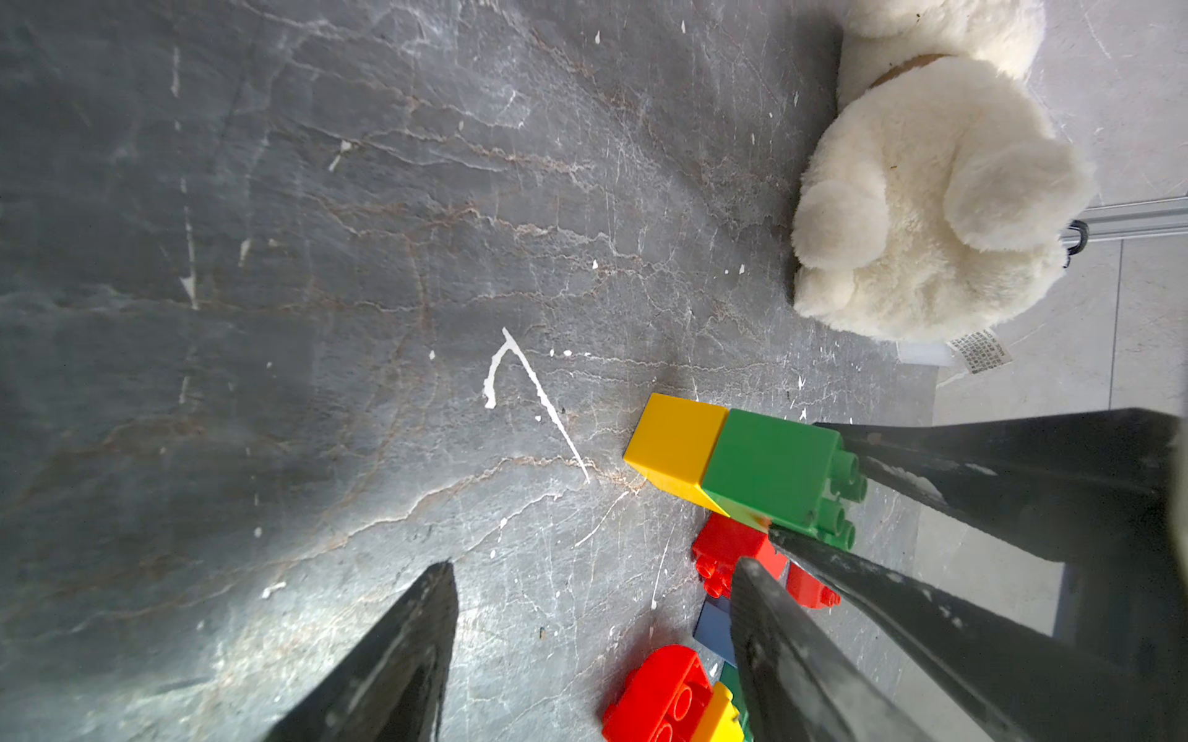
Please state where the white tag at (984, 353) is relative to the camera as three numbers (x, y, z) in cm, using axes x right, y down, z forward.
(25.6, 0.0, 27.2)

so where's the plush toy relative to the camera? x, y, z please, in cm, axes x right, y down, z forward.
(19.3, -8.5, 22.6)

